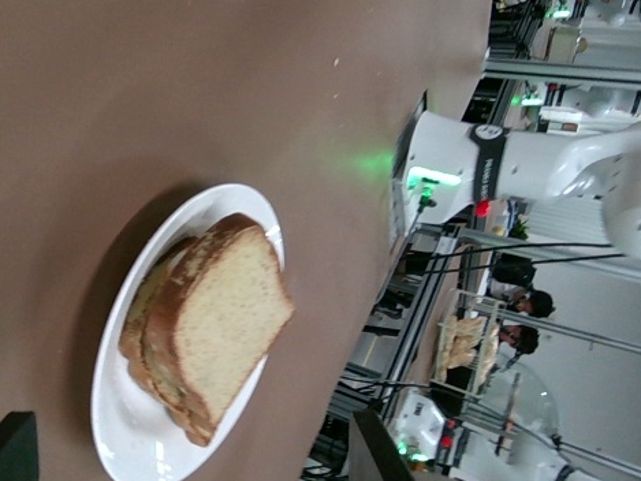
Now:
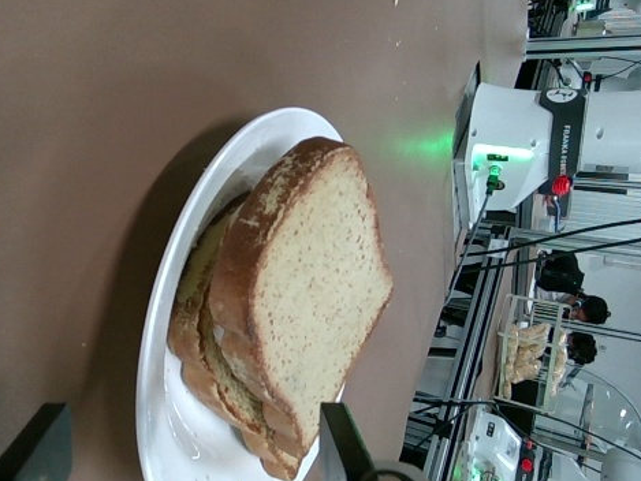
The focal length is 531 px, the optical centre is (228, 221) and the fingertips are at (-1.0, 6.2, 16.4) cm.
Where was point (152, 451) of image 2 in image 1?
[101, 424]
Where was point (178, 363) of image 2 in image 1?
[125, 361]
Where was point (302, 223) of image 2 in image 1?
[215, 280]
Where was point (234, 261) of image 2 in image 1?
[164, 306]
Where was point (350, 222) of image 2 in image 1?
[255, 273]
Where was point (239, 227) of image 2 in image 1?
[170, 283]
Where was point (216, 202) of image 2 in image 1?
[160, 253]
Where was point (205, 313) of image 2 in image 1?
[146, 331]
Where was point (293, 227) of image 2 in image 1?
[207, 284]
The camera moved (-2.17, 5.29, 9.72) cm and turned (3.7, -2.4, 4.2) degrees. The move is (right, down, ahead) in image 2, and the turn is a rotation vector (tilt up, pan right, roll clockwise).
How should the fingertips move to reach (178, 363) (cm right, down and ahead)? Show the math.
Match in image 1: (125, 361)
Lens distortion: small
Corrected for the turn = (125, 361) rotated by (-3.7, 2.4, -4.2) degrees = (158, 404)
Disparity in y = 404 − 363 = 41 px
Pixels from centre = 404 − 221 = 183 px
Depth = (focal length × move down − pixels from centre × move ahead) / disparity = (531 × 5.29 − 183 × 9.72) / 41 = (2808.99 − 1778.76) / 41 = 1030.23 / 41 = 25.1 cm
Right of the camera = (x − centre x) × depth / focal length = (178 − 228) × 25.1 / 531 = -2.4 cm
Down from the camera = (y − centre y) × depth / focal length = (363 − 221) × 25.1 / 531 = 6.7 cm
Offset = (right, down, depth) − fingertips = (-2.4, 6.7, 25.1) − (-1.0, 6.2, 16.4) = (-1.4, 0.5, 8.7) cm
If I closed now, would that point be between the fingertips? no
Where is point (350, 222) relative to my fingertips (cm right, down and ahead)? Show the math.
Match in image 1: (255, 273)
Lens distortion: small
Corrected for the turn = (255, 273) rotated by (-3.7, 2.4, -4.2) degrees = (283, 305)
Disparity in y = 305 − 222 = 83 px
Pixels from centre = 305 − 221 = 84 px
Depth = (focal length × move down − pixels from centre × move ahead) / disparity = (531 × 5.29 − 84 × 9.72) / 83 = (2808.99 − 816.48) / 83 = 1992.51 / 83 = 24.0 cm
Right of the camera = (x − centre x) × depth / focal length = (350 − 228) × 24.0 / 531 = 5.5 cm
Down from the camera = (y − centre y) × depth / focal length = (222 − 221) × 24.0 / 531 = 0.0 cm
Offset = (right, down, depth) − fingertips = (5.5, 0.0, 24.0) − (-1.0, 6.2, 16.4) = (6.5, -6.2, 7.6) cm
If I closed now, would that point be between the fingertips? no
